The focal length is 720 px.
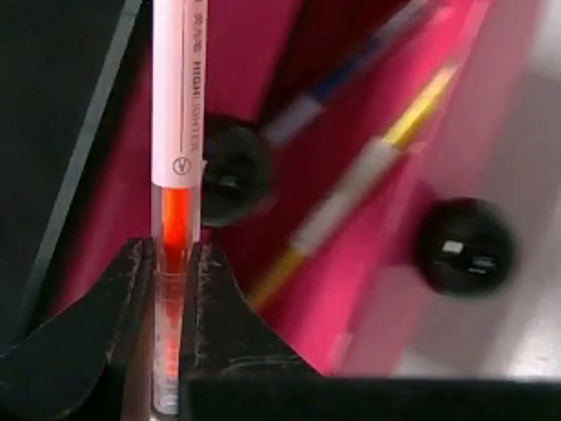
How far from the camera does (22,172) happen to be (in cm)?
18.0

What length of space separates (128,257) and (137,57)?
59 millimetres

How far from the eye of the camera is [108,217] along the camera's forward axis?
0.178 m

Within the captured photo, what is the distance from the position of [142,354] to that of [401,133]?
0.514 ft

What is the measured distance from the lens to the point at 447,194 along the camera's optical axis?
220 mm

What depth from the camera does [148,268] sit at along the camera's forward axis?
0.411 ft

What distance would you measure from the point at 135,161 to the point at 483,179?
17.5cm

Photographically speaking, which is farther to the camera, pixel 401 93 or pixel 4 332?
pixel 401 93

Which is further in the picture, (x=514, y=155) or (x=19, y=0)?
(x=514, y=155)

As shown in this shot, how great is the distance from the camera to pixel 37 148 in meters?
0.178

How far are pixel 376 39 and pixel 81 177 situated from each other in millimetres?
121

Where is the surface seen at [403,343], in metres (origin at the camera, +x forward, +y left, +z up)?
(0.241, -0.039, -0.043)

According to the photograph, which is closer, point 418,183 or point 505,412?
point 505,412

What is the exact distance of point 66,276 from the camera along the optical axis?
0.178m

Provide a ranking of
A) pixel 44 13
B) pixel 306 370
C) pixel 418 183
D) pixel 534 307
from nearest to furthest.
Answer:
pixel 306 370, pixel 44 13, pixel 418 183, pixel 534 307

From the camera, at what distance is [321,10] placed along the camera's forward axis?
250mm

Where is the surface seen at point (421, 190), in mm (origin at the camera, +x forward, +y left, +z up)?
(205, -39, 6)

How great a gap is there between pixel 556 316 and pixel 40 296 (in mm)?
201

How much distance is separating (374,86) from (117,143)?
0.360ft

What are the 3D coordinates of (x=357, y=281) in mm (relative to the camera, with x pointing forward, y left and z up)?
(206, -21, -20)

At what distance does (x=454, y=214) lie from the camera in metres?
0.208

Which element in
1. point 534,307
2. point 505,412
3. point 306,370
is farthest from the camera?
point 534,307

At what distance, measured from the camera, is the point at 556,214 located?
0.291m
